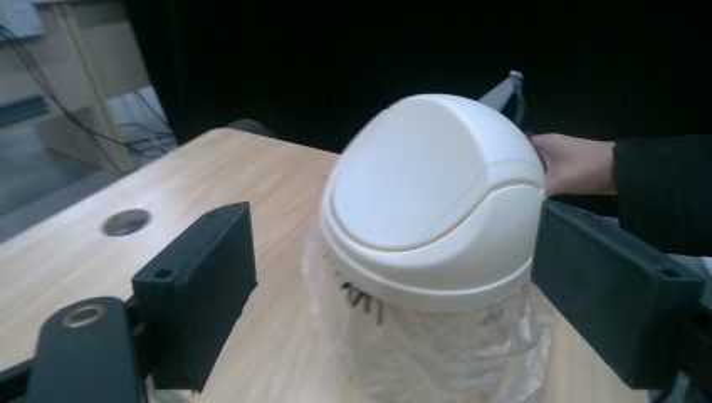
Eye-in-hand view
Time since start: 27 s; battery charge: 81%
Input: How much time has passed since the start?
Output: 27 seconds
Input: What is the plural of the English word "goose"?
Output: Geese
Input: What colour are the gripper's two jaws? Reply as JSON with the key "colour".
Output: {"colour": "black"}
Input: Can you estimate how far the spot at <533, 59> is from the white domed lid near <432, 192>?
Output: Around 83.1 cm, point to point.
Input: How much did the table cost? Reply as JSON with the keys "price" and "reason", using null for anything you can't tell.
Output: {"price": null, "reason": "The photo doesn't show what the table cost, so I can't tell."}
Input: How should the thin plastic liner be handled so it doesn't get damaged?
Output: Gently, without snagging or tearing it.
